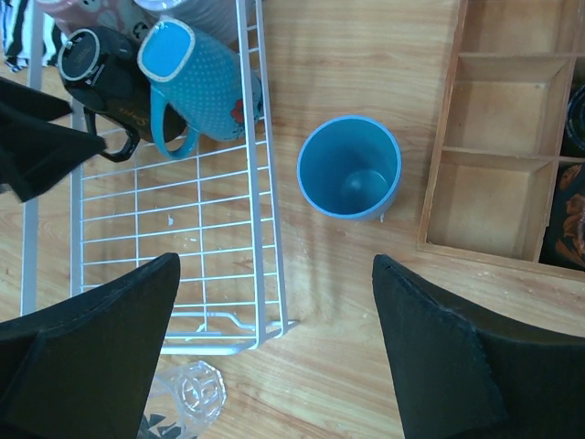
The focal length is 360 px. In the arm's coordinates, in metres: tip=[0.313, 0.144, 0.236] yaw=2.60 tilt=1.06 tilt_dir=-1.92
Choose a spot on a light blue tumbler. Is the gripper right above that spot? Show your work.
Light blue tumbler: at (350, 162)
Going straight down, the gripper lands at: (354, 271)
Gap right in the image: about 0.003 m
Gap up in the image: about 0.104 m
Image right, in the arm's axes = (cos(yaw), sin(yaw)) = (cos(2.60), sin(2.60)) = (-0.857, 0.516)
Image up, in the arm's axes = (-sin(yaw), cos(yaw)) = (-0.516, -0.857)
Move = gap right * image right + gap up * image up = 0.003 * (-0.857, 0.516) + 0.104 * (-0.516, -0.857) = (-0.056, -0.088) m
New position = tip + move = (0.313, 0.144) + (-0.056, -0.088) = (0.257, 0.056) m
Length of the move = sqrt((-0.056)^2 + (-0.088)^2) = 0.104 m
Lined up (within 0.02 m)? 0.104 >= 0.02, so no
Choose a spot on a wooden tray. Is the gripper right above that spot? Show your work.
Wooden tray: at (472, 196)
Going straight down, the gripper lands at: (354, 271)
Gap right in the image: about 0.111 m
Gap up in the image: about 0.068 m
Image right, in the arm's axes = (cos(yaw), sin(yaw)) = (cos(2.60), sin(2.60)) = (-0.857, 0.516)
Image up, in the arm's axes = (-sin(yaw), cos(yaw)) = (-0.516, -0.857)
Move = gap right * image right + gap up * image up = 0.111 * (-0.857, 0.516) + 0.068 * (-0.516, -0.857) = (-0.130, -0.001) m
New position = tip + move = (0.313, 0.144) + (-0.130, -0.001) = (0.183, 0.143) m
Length of the move = sqrt((-0.130)^2 + (-0.001)^2) = 0.130 m
Lined up (within 0.02 m)? 0.130 >= 0.02, so no
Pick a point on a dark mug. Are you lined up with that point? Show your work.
Dark mug: at (101, 72)
Going straight down, the gripper lands at: (354, 271)
Gap right in the image: about -0.183 m
Gap up in the image: about 0.163 m
Image right, in the arm's axes = (cos(yaw), sin(yaw)) = (cos(2.60), sin(2.60)) = (-0.857, 0.516)
Image up, in the arm's axes = (-sin(yaw), cos(yaw)) = (-0.516, -0.857)
Move = gap right * image right + gap up * image up = -0.183 * (-0.857, 0.516) + 0.163 * (-0.516, -0.857) = (0.073, -0.234) m
New position = tip + move = (0.313, 0.144) + (0.073, -0.234) = (0.386, -0.090) m
Length of the move = sqrt(0.073^2 + (-0.234)^2) = 0.245 m
Lined up (within 0.02 m)? 0.245 >= 0.02, so no
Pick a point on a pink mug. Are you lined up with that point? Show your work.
Pink mug: at (121, 16)
Going straight down, the gripper lands at: (354, 271)
Gap right in the image: about -0.201 m
Gap up in the image: about 0.245 m
Image right, in the arm's axes = (cos(yaw), sin(yaw)) = (cos(2.60), sin(2.60)) = (-0.857, 0.516)
Image up, in the arm's axes = (-sin(yaw), cos(yaw)) = (-0.516, -0.857)
Move = gap right * image right + gap up * image up = -0.201 * (-0.857, 0.516) + 0.245 * (-0.516, -0.857) = (0.046, -0.314) m
New position = tip + move = (0.313, 0.144) + (0.046, -0.314) = (0.359, -0.170) m
Length of the move = sqrt(0.046^2 + (-0.314)^2) = 0.317 m
Lined up (within 0.02 m)? 0.317 >= 0.02, so no
